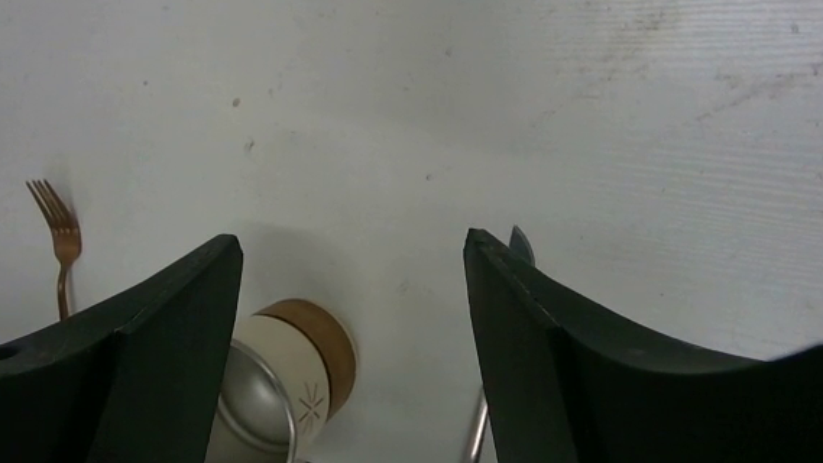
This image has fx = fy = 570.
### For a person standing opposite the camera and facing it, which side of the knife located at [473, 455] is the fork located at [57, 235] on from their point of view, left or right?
right

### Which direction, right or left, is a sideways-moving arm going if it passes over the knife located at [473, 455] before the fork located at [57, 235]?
left

